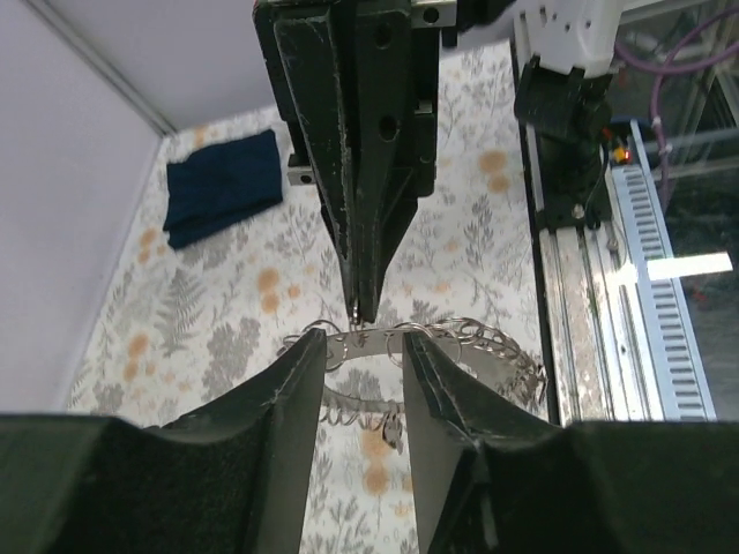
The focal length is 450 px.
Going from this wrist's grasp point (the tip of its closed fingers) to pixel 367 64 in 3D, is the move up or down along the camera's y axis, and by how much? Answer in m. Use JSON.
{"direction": "up", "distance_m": 0.100}

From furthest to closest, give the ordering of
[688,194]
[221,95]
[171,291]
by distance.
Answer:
[221,95]
[171,291]
[688,194]

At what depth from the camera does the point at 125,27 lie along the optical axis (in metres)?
0.77

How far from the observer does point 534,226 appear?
545 millimetres

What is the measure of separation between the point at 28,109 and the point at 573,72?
2.630ft

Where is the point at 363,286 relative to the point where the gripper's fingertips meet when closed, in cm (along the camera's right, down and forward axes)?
(0.0, -1.7, 3.9)

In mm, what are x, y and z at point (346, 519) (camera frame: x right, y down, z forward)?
(-27, 248, 468)

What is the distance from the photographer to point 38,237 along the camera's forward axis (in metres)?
0.70

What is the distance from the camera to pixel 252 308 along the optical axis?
0.64m

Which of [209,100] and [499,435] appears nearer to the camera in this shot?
[499,435]

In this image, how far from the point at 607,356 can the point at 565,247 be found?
0.437 feet

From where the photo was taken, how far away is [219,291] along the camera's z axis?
26.77 inches

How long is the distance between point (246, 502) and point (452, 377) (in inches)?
2.10

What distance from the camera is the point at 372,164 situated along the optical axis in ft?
0.59

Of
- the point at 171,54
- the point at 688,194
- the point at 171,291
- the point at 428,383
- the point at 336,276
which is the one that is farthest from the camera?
the point at 171,54

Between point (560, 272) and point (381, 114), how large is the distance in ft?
1.29

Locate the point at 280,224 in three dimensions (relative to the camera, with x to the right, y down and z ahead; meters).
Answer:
(-0.144, -0.091, 0.697)

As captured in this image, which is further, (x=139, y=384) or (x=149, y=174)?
(x=149, y=174)

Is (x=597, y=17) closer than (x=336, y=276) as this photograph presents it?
Yes

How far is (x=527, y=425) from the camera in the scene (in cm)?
7.3

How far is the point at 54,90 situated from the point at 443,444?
947 mm

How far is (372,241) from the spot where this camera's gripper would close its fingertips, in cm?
5.2

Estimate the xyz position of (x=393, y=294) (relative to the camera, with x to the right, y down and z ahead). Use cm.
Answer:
(2.6, 1.5, 56.9)

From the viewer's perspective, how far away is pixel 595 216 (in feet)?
1.66

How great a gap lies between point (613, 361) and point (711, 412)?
87 mm

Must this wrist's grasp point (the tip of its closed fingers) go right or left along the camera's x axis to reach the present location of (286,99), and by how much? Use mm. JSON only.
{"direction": "left", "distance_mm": 34}

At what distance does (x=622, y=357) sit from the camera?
442mm
